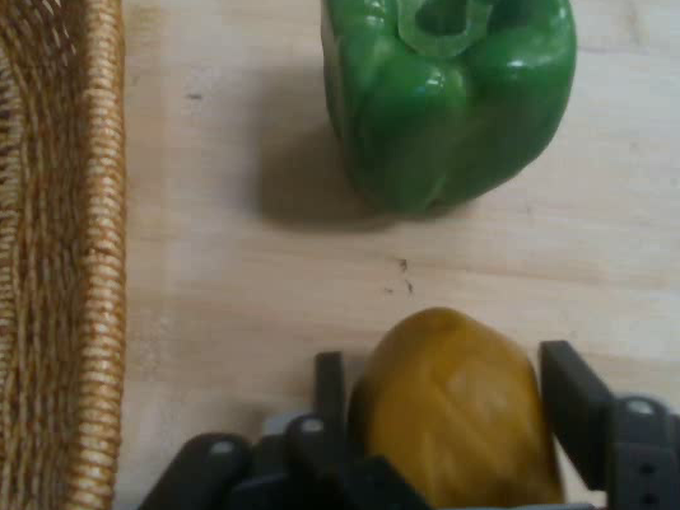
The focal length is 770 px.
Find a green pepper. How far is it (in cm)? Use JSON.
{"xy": [450, 75], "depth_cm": 20.5}
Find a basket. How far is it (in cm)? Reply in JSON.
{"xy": [12, 274], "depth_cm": 24.5}
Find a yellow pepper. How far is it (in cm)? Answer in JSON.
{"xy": [456, 413], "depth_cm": 15.6}
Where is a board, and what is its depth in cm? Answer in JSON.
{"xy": [228, 285], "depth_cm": 25.5}
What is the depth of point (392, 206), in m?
0.25
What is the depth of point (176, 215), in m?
0.26
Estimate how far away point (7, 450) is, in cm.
22.7
